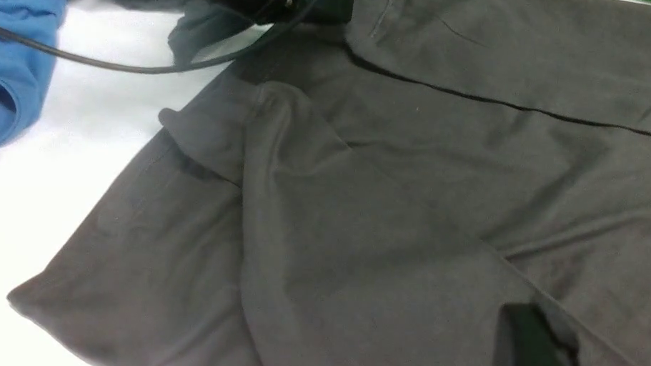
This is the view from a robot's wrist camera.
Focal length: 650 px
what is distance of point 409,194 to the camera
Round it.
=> 48 centimetres
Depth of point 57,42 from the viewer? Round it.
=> 68 centimetres
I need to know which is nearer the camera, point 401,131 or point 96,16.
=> Point 401,131
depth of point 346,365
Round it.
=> 42 centimetres
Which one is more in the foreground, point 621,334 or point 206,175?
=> Point 621,334
